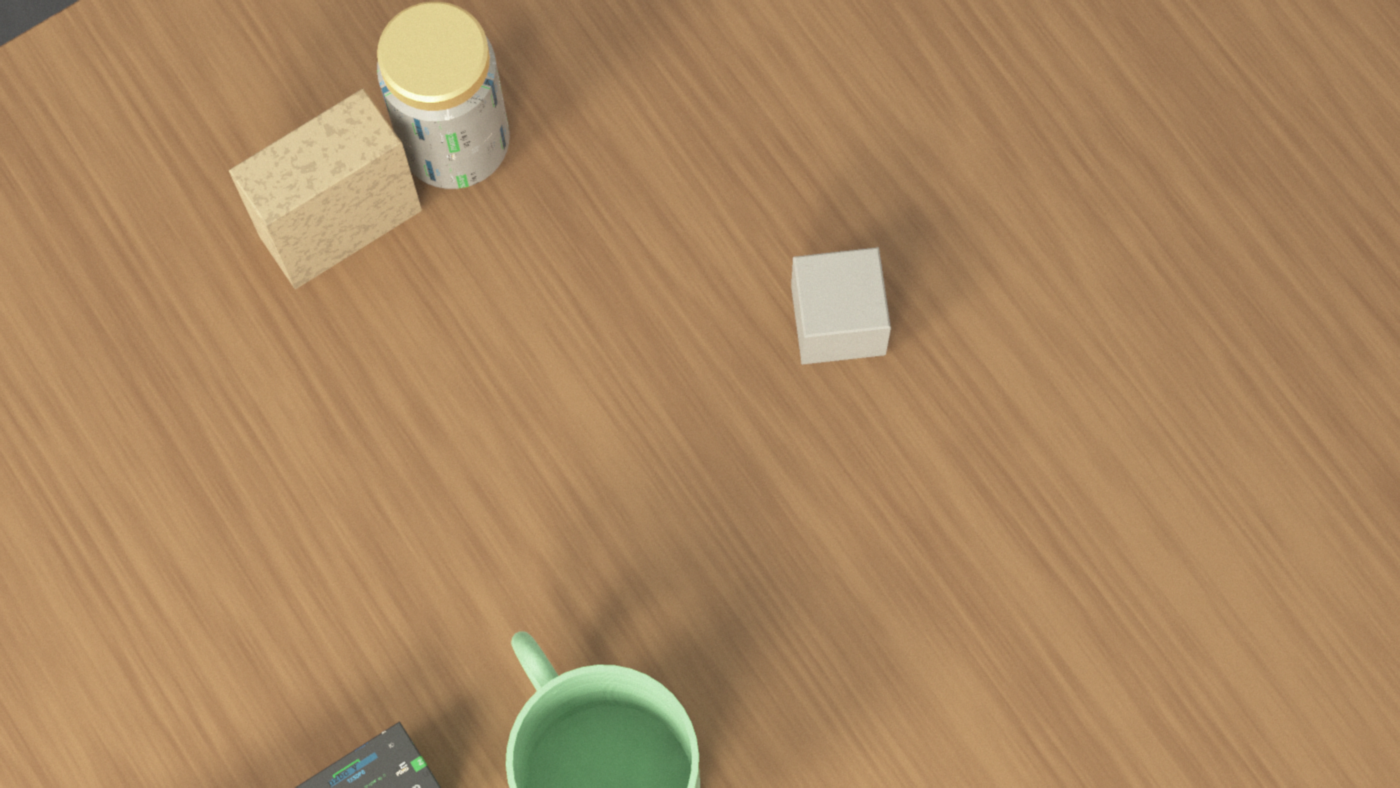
Prompt: At what distance from the camera does pixel (x=626, y=44) appear? Round it. Tell me briefly.
Response: From the lens, pixel (x=626, y=44) is about 1.4 m away.

Prompt: For this image, is the block seen at (x=840, y=305) less than 2 m away from the camera?
Response: yes

Prompt: the depth at the mug seen at (x=598, y=729)? Round it. Use a full sentence.
Response: Looking through the camera, the mug seen at (x=598, y=729) is about 1.3 m away.

Prompt: Depth to the jar seen at (x=443, y=94), please. Round it. Tell me briefly.
Response: The jar seen at (x=443, y=94) sits 1.3 m from the camera.

Prompt: How much distance separates the camera from pixel (x=1116, y=723)? Round it. Use a full sentence.
Response: From the viewpoint of this photo, pixel (x=1116, y=723) is 1.3 m away.

Prompt: Range to the box seen at (x=328, y=188)? Round it. Use a full sentence.
Response: The camera's distance to the box seen at (x=328, y=188) comes out to 1.3 m.

